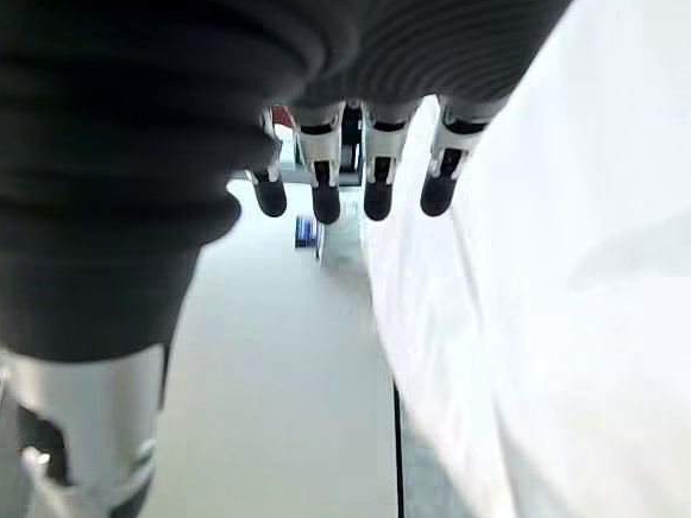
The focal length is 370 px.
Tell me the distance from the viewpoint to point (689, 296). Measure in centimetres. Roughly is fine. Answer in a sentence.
From where the picture was taken, point (689, 296) is about 11 centimeters away.
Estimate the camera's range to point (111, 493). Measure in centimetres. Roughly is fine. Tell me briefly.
The camera depth at point (111, 493) is 8 centimeters.
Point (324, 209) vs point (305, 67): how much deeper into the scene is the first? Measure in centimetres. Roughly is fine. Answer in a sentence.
The front-to-back separation from point (305, 67) back to point (324, 209) is 13 centimeters.
